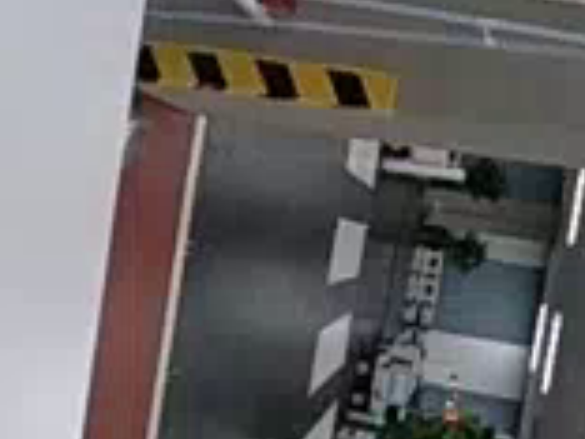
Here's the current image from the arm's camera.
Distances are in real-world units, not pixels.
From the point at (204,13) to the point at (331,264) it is 4.6 m.
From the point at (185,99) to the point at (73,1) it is 2.1 m.
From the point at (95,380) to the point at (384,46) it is 1.4 m.
